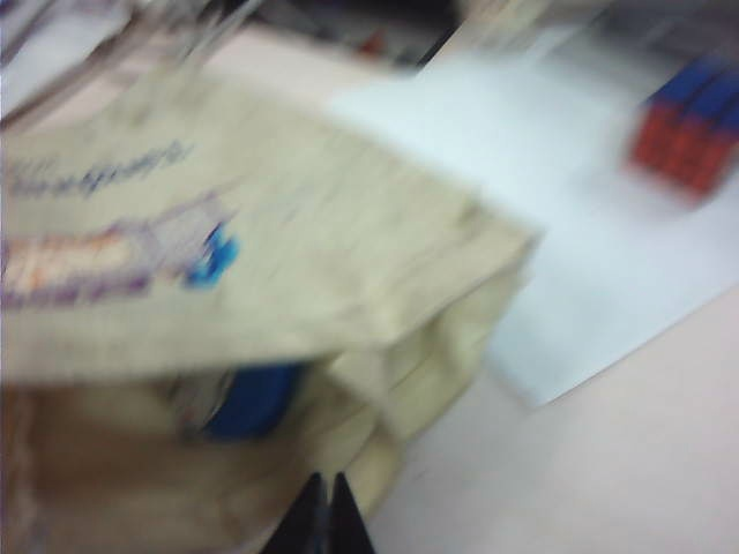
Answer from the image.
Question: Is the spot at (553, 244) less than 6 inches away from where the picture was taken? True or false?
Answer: false

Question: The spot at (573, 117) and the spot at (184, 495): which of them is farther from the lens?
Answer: the spot at (573, 117)

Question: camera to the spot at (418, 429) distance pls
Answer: 10.5 inches

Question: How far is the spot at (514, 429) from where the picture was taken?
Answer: 10.6 inches

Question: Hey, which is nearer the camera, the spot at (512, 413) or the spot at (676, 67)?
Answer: the spot at (512, 413)

